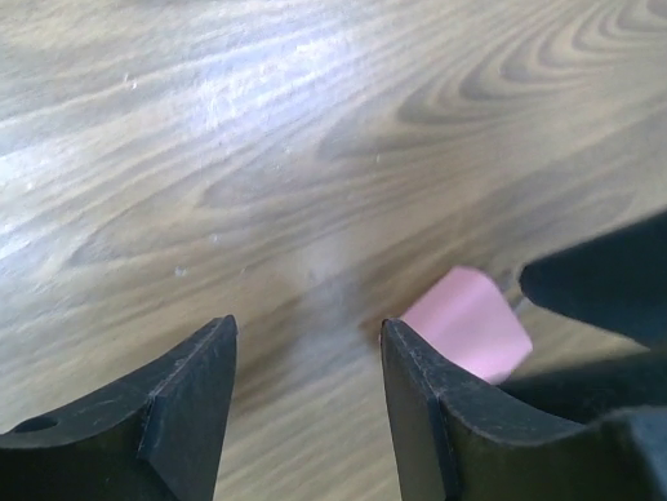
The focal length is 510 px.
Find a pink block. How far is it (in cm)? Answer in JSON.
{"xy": [463, 316], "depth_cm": 18.4}
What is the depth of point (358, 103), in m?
0.183
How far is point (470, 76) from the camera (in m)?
0.198
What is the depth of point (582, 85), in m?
0.217
